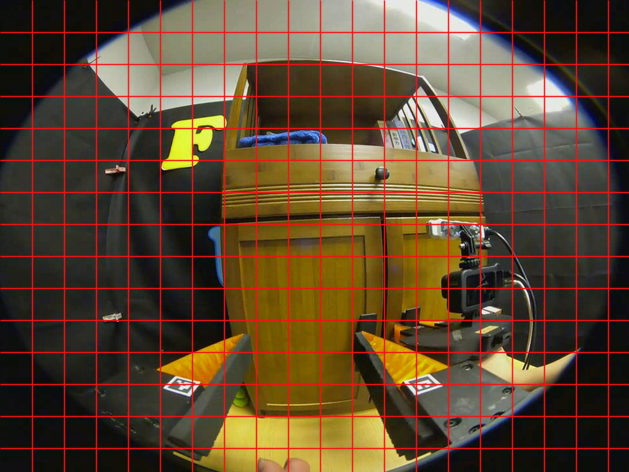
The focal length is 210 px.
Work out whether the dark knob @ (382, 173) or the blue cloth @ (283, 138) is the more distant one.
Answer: The blue cloth
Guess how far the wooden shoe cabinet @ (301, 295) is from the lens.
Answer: About 0.350 metres
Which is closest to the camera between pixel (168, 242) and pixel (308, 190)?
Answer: Pixel (308, 190)
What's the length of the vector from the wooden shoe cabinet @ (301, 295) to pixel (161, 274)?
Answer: About 0.686 metres
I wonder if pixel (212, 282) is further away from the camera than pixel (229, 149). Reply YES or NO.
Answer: YES
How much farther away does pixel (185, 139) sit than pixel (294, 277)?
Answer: About 0.367 metres
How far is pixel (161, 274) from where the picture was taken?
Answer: About 0.677 metres
